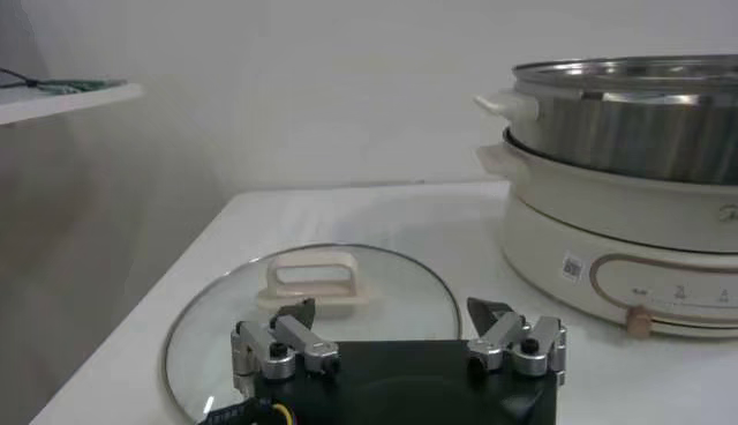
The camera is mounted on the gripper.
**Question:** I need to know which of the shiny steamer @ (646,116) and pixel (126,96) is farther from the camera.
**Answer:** pixel (126,96)

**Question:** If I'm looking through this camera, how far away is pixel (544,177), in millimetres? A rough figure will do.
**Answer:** 353 mm

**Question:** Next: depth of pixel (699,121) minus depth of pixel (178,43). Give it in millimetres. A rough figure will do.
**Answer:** -366 mm

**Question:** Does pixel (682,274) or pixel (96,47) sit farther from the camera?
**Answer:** pixel (96,47)

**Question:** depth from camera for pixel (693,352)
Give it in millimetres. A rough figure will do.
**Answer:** 320 mm

